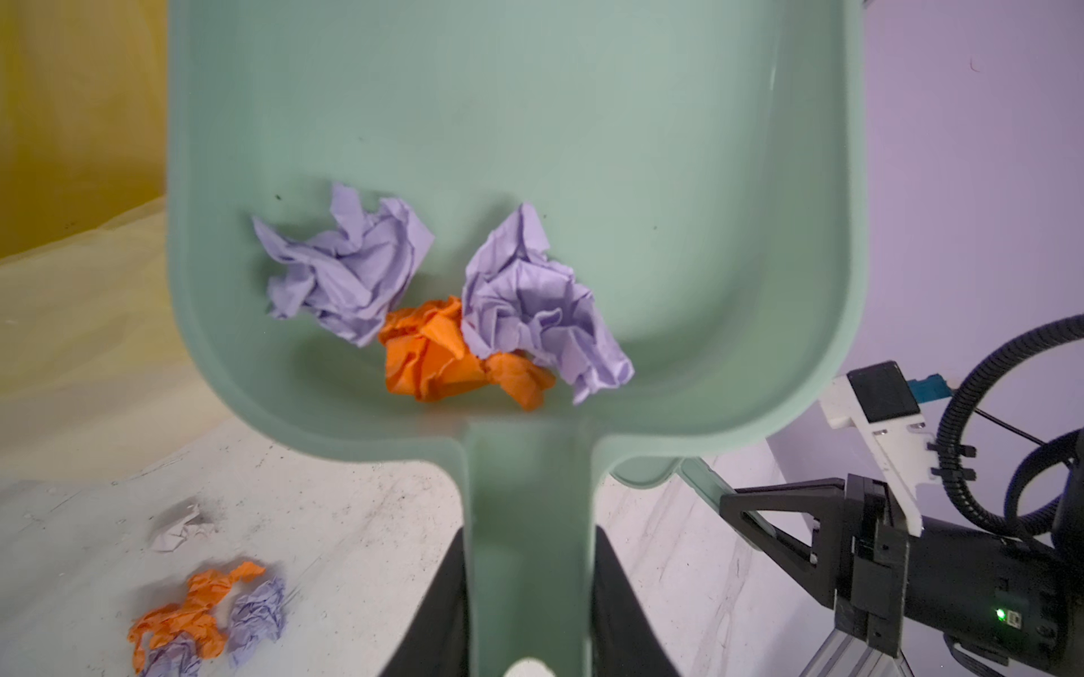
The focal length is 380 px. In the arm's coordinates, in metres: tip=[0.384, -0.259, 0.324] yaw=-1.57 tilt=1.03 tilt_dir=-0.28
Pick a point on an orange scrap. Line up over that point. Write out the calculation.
Orange scrap: at (431, 368)
Where the gripper would land: (529, 554)
Error right in the picture ≈ -0.030 m
Error up in the picture ≈ 0.039 m
Picture right, in the arm's axes = (cos(yaw), sin(yaw)) = (cos(-1.57), sin(-1.57)) = (0.001, -1.000)
Picture up, in the arm's axes = (-sin(yaw), cos(yaw)) = (1.000, 0.001)
Move = error right * picture right + error up * picture up = -0.030 * (0.001, -1.000) + 0.039 * (1.000, 0.001) = (0.039, 0.030) m
New position = tip + move = (0.384, -0.259) + (0.039, 0.030) = (0.423, -0.229) m
Length of the move = sqrt(0.039^2 + 0.030^2) = 0.049 m
Already lined up (within 0.02 m)? 0.049 >= 0.02, so no
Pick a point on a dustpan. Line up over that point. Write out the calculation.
Dustpan: at (668, 121)
Where the gripper would land: (529, 554)
Error right in the picture ≈ 0.014 m
Error up in the picture ≈ 0.092 m
Picture right, in the arm's axes = (cos(yaw), sin(yaw)) = (cos(-1.57), sin(-1.57)) = (0.001, -1.000)
Picture up, in the arm's axes = (-sin(yaw), cos(yaw)) = (1.000, 0.001)
Move = error right * picture right + error up * picture up = 0.014 * (0.001, -1.000) + 0.092 * (1.000, 0.001) = (0.092, -0.014) m
New position = tip + move = (0.384, -0.259) + (0.092, -0.014) = (0.476, -0.273) m
Length of the move = sqrt(0.092^2 + (-0.014)^2) = 0.093 m
Already lined up (within 0.02 m)? 0.093 >= 0.02, so no
